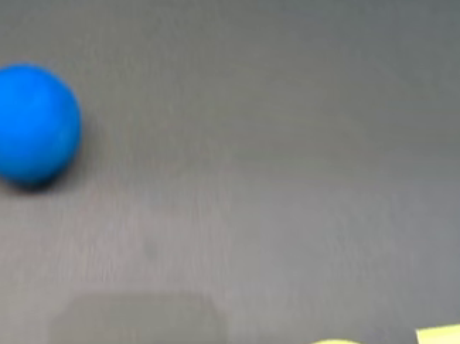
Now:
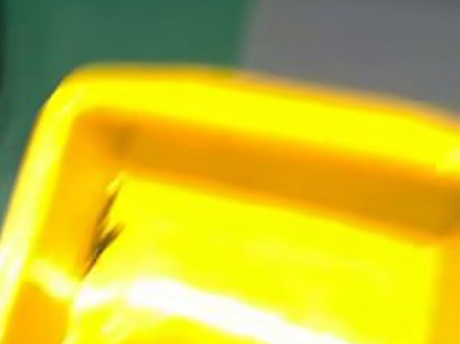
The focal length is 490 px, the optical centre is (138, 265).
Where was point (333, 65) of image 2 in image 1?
out of view
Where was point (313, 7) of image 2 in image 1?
out of view
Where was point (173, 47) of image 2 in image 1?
out of view
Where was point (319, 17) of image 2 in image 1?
out of view
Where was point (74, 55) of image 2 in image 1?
out of view
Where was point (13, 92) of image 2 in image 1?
out of view
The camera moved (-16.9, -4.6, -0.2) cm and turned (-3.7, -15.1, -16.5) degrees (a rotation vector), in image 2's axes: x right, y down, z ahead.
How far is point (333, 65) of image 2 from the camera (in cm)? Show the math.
Match in image 1: out of view, so can't triangulate
Estimated depth ≈ 17.7 cm
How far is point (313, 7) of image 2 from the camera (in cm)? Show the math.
Match in image 1: out of view, so can't triangulate
Estimated depth ≈ 18.2 cm
